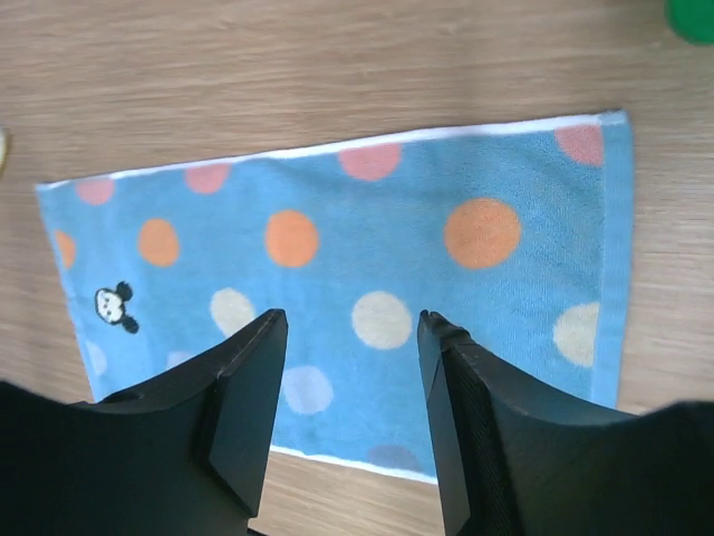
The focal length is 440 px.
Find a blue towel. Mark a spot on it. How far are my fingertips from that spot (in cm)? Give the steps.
Where the fingertips would meet: pixel (350, 320), depth ≈ 14.9 cm
Blue towel: pixel (489, 226), depth ≈ 26.6 cm
Forward = object depth - fingertip depth = 26.6 - 14.9 = 11.7 cm
Right of the fingertips ≈ 8.2 cm
Down from the fingertips ≈ -4.3 cm
Total distance = sqrt(forward^2 + right^2 + down^2) = sqrt(11.7^2 + 8.2^2 + (-4.3)^2) = 14.9 cm
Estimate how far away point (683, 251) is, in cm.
23.0
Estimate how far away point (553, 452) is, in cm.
4.8
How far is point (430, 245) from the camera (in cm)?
28.4
